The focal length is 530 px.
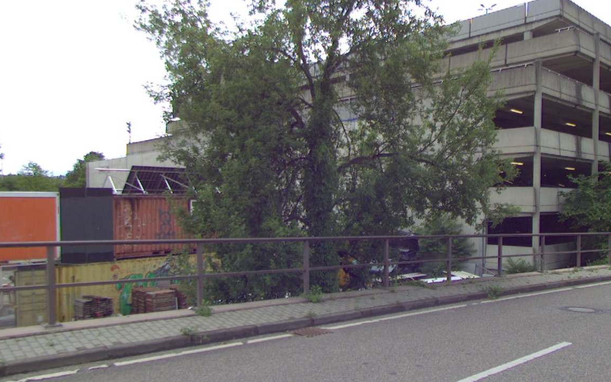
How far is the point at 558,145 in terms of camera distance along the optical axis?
26.7 metres

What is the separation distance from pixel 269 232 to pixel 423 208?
201 inches

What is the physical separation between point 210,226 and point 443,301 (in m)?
4.62

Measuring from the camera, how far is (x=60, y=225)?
21.3 meters

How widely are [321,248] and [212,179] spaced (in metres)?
2.69

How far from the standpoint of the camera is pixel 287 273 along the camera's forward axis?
32.7ft

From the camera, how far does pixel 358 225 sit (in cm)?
1340

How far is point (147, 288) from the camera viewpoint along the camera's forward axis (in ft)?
73.3

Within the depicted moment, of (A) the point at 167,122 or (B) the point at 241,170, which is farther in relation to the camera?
(A) the point at 167,122

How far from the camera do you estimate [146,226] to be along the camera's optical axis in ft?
77.5

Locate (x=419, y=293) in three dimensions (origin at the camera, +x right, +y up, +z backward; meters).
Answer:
(2.13, -1.86, -9.76)

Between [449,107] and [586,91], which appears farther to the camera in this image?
[586,91]

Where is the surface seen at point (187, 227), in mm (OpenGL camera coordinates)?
(-2404, -726, -10792)

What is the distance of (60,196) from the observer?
21.3m

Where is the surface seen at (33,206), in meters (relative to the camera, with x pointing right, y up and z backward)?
(-10.44, -0.60, -20.62)

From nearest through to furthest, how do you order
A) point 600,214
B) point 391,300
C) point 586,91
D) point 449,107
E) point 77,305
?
point 391,300
point 449,107
point 77,305
point 600,214
point 586,91

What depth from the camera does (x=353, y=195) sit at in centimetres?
1107

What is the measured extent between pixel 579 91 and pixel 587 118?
7.28 m

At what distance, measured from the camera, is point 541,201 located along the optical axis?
82.9 ft

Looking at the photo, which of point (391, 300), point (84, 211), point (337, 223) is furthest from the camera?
point (84, 211)

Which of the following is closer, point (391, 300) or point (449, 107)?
point (391, 300)

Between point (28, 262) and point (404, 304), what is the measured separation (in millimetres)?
16816

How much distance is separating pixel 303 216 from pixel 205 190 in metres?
2.76
